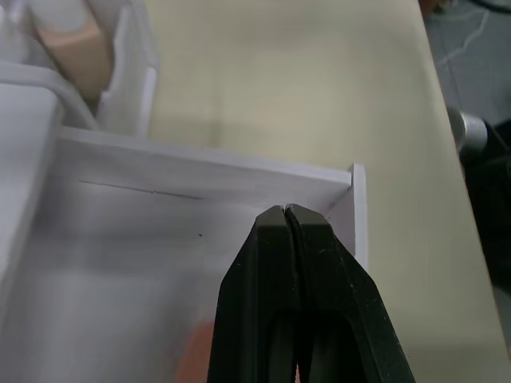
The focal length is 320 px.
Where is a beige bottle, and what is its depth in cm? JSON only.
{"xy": [72, 35], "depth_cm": 17.1}
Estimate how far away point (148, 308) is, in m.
0.130
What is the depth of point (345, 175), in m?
0.123
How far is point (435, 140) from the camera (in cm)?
25.9
